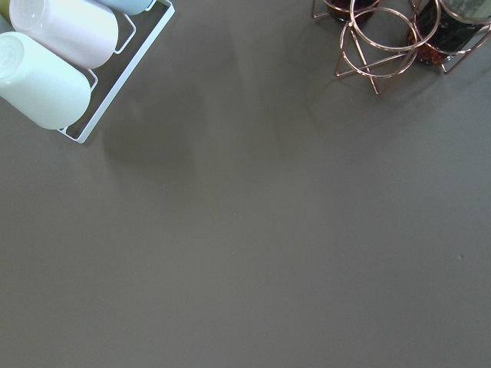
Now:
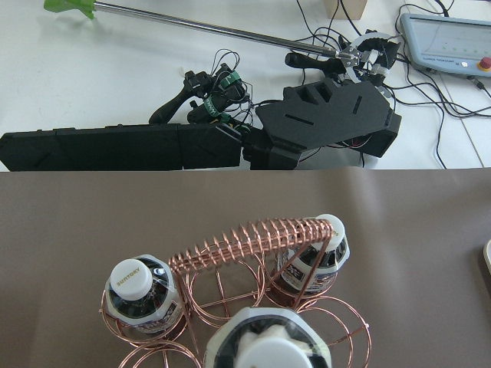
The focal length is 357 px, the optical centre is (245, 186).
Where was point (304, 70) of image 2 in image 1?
out of view
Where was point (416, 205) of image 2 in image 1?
out of view
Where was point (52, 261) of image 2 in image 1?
out of view
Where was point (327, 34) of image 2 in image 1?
out of view
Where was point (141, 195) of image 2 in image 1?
out of view
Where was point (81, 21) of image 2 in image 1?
out of view
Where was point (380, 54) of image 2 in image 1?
out of view
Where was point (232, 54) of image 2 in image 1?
out of view
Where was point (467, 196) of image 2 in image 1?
out of view
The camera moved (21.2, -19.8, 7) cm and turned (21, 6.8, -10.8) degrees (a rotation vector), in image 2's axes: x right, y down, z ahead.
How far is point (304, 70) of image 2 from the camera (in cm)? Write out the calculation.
Same point in image 1: out of view, so can't triangulate
Estimated depth ≈ 88.8 cm
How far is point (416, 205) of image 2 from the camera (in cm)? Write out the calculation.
Same point in image 1: out of view, so can't triangulate
Estimated depth ≈ 59.3 cm
